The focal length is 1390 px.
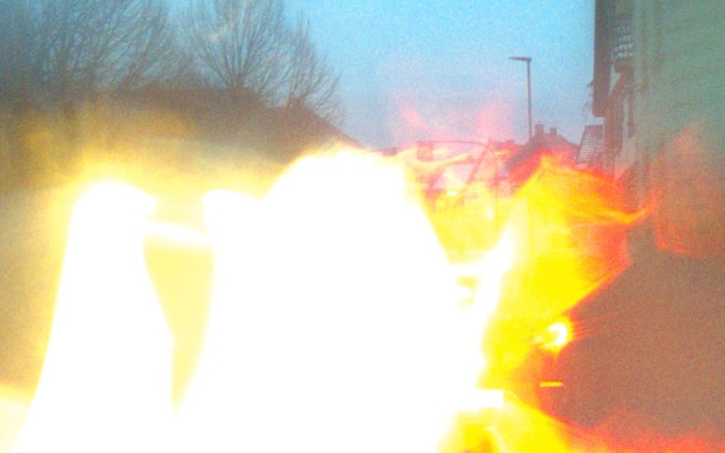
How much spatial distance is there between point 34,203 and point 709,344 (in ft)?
62.3

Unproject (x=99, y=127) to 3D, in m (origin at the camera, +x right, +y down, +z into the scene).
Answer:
(-6.40, -2.30, 34.62)

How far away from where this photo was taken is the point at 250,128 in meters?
53.5

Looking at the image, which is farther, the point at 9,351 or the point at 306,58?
the point at 306,58

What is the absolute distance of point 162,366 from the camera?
17.2m

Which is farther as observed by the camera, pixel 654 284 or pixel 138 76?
pixel 138 76

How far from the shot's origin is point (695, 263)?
21.3 meters

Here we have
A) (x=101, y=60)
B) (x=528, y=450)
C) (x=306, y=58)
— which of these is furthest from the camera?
(x=306, y=58)

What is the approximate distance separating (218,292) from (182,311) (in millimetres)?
650

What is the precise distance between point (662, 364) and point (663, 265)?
7964mm

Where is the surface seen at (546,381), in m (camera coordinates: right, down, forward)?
(1.28, 1.03, 9.57)

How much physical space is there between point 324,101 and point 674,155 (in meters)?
31.0

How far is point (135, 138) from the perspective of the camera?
35.1 m

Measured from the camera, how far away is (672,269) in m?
23.4

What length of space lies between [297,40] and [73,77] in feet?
71.1

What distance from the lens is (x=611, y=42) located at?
120 ft

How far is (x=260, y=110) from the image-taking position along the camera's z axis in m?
53.7

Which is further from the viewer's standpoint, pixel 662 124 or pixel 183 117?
pixel 183 117

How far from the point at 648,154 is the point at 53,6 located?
49.3ft

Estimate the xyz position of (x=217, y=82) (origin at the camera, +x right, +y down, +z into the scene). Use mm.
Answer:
(-5725, -5451, 55683)

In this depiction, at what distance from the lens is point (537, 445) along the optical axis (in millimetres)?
9518

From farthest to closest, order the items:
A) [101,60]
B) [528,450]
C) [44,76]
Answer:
[101,60] → [44,76] → [528,450]

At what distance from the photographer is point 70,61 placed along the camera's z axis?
38158 mm
